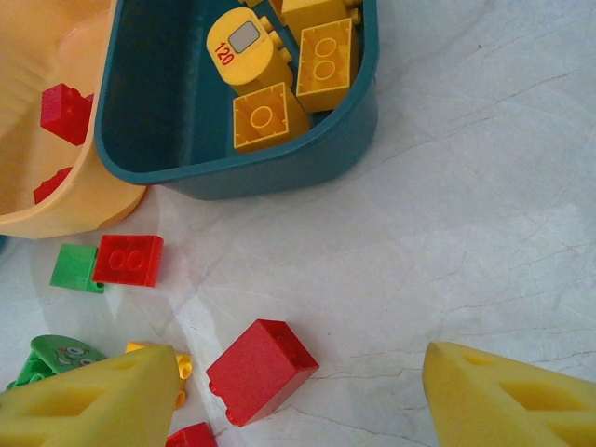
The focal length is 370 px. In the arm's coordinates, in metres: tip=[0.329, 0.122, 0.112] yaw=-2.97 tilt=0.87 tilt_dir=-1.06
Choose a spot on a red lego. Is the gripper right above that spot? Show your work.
Red lego: pixel (265, 365)
Going straight down, the gripper lands at: (374, 358)
Gap right in the image ≈ -0.044 m
Gap up in the image ≈ -0.002 m
Image right, in the arm's axes = (cos(yaw), sin(yaw)) = (cos(-2.97), sin(-2.97)) = (-0.985, -0.171)
Image up, in the arm's axes = (-sin(yaw), cos(yaw)) = (0.171, -0.985)
Move = gap right * image right + gap up * image up = -0.044 * (-0.985, -0.171) + (-0.002) * (0.171, -0.985) = (0.043, 0.009) m
Target = tip + move = (0.329, 0.122) + (0.043, 0.009) = (0.372, 0.131) m
Length of the move = sqrt(0.043^2 + 0.009^2) = 0.044 m
Lined up (within 0.02 m)? 0.044 >= 0.02, so no
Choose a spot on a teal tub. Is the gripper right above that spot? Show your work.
Teal tub: pixel (164, 109)
Going straight down, the gripper lands at: (374, 358)
Gap right in the image ≈ -0.127 m
Gap up in the image ≈ 0.165 m
Image right, in the arm's axes = (cos(yaw), sin(yaw)) = (cos(-2.97), sin(-2.97)) = (-0.985, -0.171)
Image up, in the arm's axes = (-sin(yaw), cos(yaw)) = (0.171, -0.985)
Move = gap right * image right + gap up * image up = -0.127 * (-0.985, -0.171) + 0.165 * (0.171, -0.985) = (0.153, -0.141) m
Target = tip + move = (0.329, 0.122) + (0.153, -0.141) = (0.482, -0.019) m
Length of the move = sqrt(0.153^2 + (-0.141)^2) = 0.208 m
Lined up (within 0.02 m)? 0.208 >= 0.02, so no
